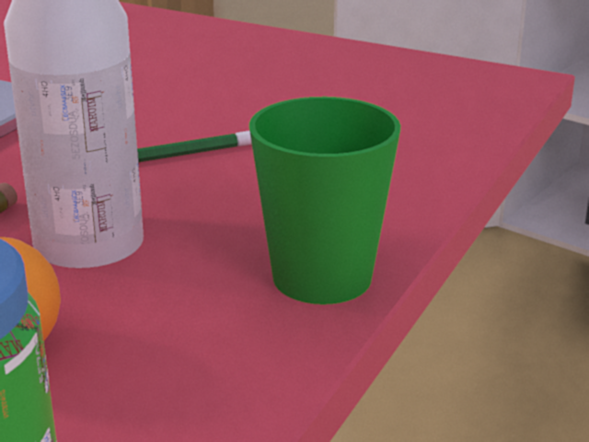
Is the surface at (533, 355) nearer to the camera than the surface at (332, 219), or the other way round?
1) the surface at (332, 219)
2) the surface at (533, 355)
1)
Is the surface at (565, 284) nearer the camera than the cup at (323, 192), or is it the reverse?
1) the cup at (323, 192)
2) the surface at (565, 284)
1)
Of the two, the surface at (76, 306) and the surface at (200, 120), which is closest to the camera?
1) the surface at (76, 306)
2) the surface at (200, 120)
1)
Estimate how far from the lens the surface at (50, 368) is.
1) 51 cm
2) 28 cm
1)
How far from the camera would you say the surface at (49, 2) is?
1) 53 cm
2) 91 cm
1)
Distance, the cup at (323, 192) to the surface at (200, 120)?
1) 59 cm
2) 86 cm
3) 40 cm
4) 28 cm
4)
